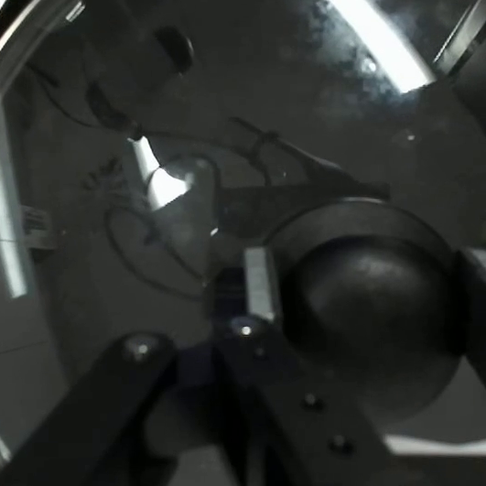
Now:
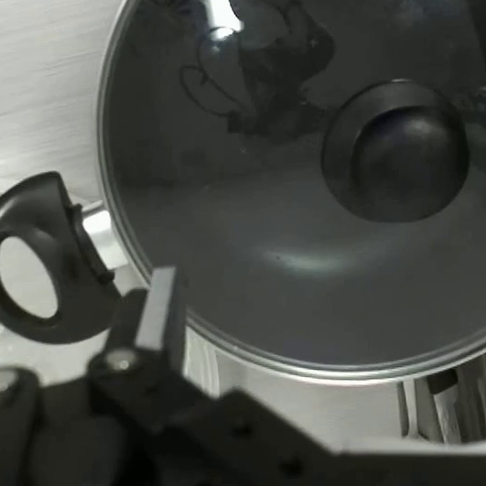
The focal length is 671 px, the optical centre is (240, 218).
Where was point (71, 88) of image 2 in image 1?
out of view
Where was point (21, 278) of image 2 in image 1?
out of view
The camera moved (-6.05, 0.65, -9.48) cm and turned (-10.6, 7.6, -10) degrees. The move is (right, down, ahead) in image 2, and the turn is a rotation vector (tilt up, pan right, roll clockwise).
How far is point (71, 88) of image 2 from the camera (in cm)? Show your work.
Same point in image 1: out of view, so can't triangulate
Depth ≈ 38.4 cm
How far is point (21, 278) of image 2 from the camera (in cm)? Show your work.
Same point in image 1: out of view, so can't triangulate
Depth ≈ 41.5 cm
